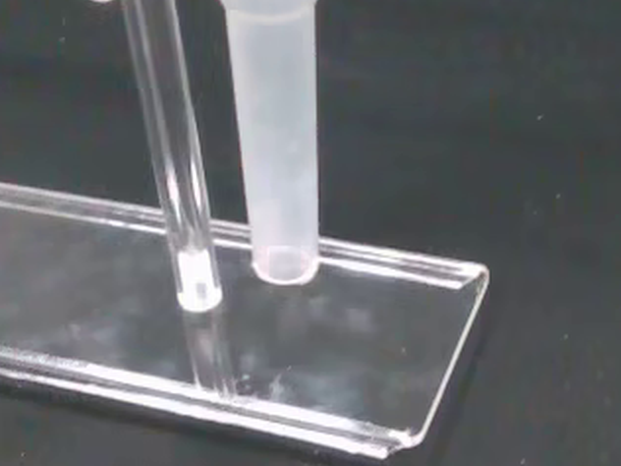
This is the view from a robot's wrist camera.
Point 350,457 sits 39 cm from the camera.
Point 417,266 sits 45 cm from the camera.
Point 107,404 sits 42 cm from the camera.
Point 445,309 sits 44 cm from the camera.
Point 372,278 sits 45 cm from the camera.
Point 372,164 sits 52 cm from the camera.
